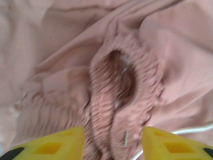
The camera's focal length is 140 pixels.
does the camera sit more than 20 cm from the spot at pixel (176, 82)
Nope.
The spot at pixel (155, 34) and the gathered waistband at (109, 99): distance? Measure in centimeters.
7.7
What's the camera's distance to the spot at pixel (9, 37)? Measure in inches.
6.1
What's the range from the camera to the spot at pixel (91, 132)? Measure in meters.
0.160
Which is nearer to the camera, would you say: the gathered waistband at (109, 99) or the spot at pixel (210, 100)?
gathered waistband at (109, 99)
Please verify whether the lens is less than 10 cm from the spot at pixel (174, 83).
Nope.
